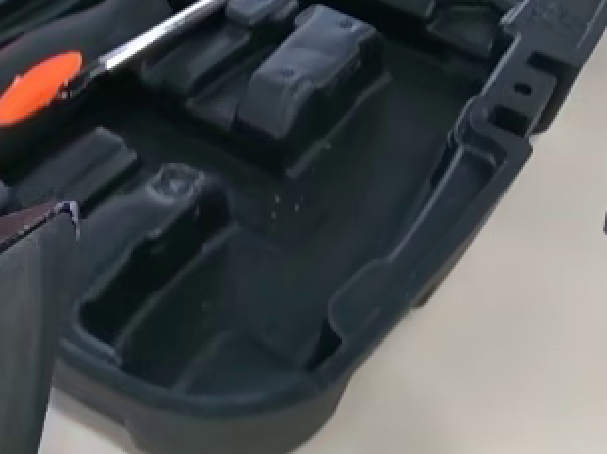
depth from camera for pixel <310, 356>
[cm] It's about 16.5 centimeters away.
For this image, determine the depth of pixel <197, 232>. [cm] It's 18.1 centimeters away.
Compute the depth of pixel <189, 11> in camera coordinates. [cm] I'd estimate 22.6 centimeters.
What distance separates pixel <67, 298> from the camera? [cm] Maybe 9.9 centimeters.
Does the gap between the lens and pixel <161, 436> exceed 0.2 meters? Nope.
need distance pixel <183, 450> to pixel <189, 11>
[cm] Around 12.9 centimeters.
